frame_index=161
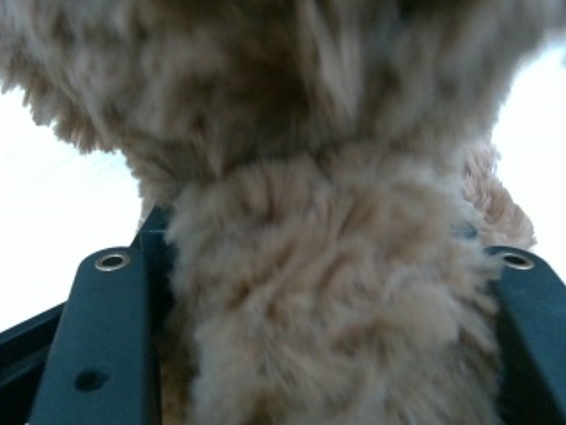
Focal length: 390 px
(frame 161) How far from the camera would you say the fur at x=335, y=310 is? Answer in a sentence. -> I'd estimate 0.064 meters.
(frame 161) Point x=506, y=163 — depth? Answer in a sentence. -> It's roughly 0.266 meters from the lens.
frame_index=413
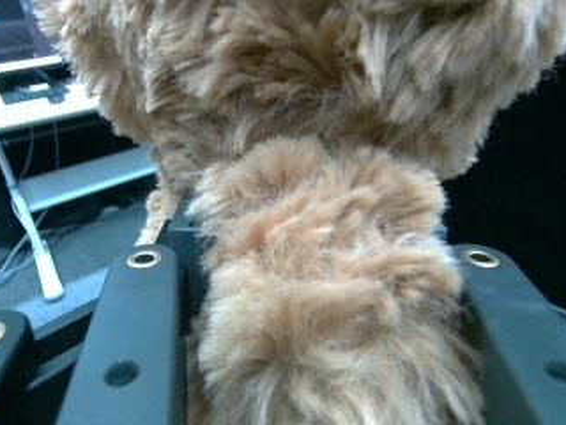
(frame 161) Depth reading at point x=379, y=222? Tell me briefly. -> 0.072 meters, roughly.
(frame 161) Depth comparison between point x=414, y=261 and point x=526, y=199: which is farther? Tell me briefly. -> point x=526, y=199
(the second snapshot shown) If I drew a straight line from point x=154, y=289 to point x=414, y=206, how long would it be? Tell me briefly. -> 0.051 meters or so.
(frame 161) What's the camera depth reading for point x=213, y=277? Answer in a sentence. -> It's about 0.073 meters away.
